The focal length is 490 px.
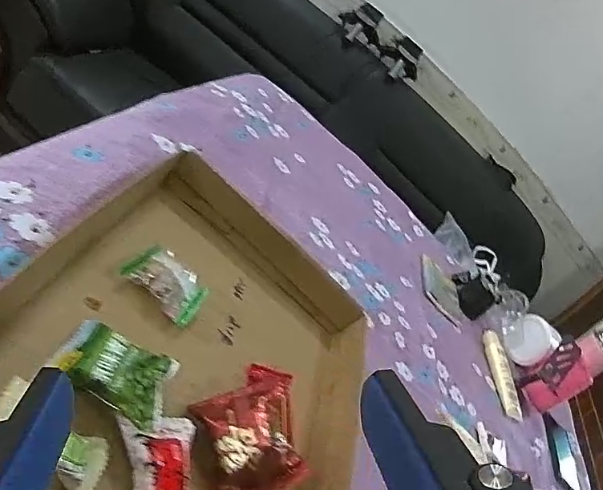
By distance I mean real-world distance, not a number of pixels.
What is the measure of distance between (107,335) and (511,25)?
1867mm

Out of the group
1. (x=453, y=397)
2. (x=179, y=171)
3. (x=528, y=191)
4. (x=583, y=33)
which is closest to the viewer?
(x=179, y=171)

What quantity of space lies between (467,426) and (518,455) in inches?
5.28

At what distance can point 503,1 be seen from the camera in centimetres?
156.9

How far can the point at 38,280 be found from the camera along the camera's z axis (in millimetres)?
221

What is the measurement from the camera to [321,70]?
153.7 centimetres

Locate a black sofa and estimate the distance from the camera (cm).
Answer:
(144, 44), 144.4 cm

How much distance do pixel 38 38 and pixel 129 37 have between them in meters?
0.406

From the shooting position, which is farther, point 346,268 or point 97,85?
point 97,85

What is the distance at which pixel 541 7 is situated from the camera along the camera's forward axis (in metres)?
1.551

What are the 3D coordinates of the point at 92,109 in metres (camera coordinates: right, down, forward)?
(-0.498, -0.333, 1.084)

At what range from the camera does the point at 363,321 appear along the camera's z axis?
1.324 feet

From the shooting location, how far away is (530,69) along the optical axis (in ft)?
5.445

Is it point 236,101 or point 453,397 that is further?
point 236,101

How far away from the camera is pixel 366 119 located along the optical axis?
157.5 centimetres

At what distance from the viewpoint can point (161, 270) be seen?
283mm

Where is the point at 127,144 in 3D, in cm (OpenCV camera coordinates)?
(-13.8, -8.2, 37.3)

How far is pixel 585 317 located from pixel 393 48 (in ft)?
4.173
